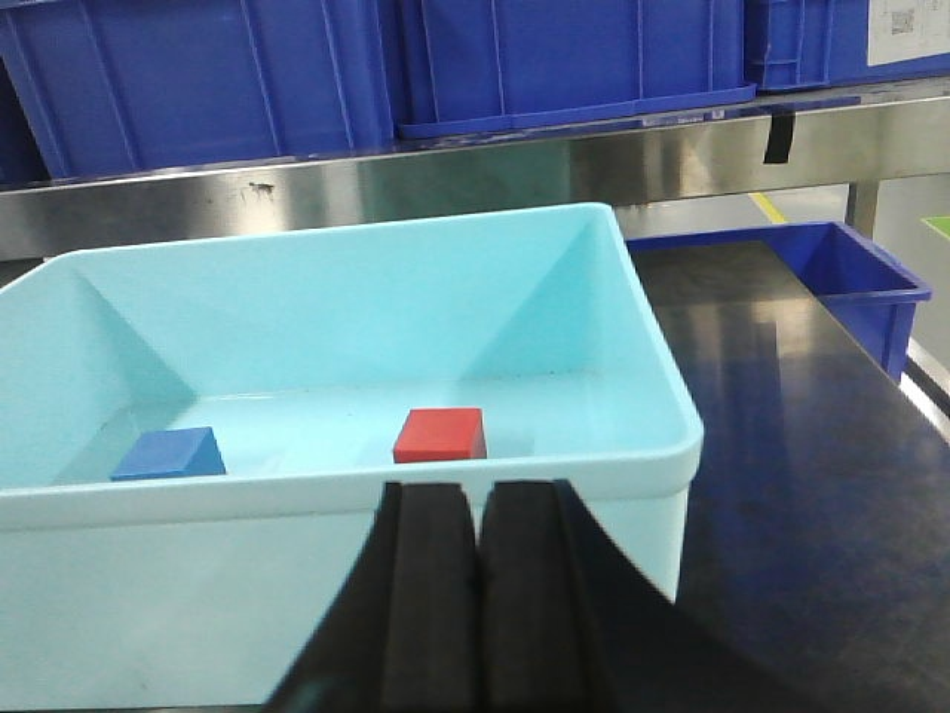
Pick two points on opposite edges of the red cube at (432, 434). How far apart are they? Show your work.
Real size ≈ 3.8 cm
Edges: (399, 436), (483, 432)
Size in the image = sqrt((483 - 399)^2 + (436 - 432)^2) = 84 px
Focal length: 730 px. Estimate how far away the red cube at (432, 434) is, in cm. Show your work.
Depth = focal length * real size / size in the image = 730 * 3.8 / 84 = 33.0 cm
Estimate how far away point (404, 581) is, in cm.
8.8
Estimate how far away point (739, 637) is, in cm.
25.7
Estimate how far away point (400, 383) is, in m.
0.439
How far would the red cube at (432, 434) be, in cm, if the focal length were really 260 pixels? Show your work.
Depth = focal length * real size / size in the image = 260 * 3.8 / 84 = 11.8 cm
